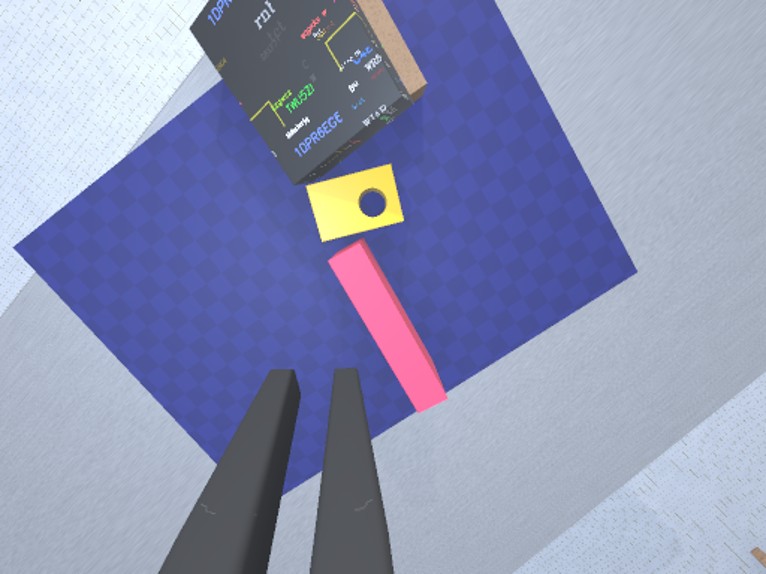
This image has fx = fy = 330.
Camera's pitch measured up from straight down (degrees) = 12
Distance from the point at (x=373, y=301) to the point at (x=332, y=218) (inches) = 2.7
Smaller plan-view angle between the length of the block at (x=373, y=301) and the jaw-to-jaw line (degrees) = 62
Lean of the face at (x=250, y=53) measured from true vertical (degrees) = 69
